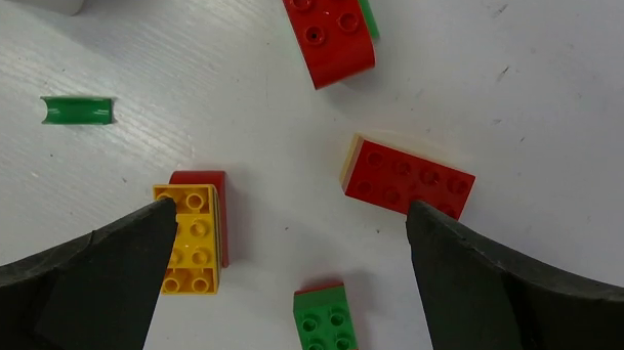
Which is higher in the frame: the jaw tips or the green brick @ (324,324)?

The jaw tips.

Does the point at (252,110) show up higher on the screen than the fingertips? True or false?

True.

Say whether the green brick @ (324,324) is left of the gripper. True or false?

False.

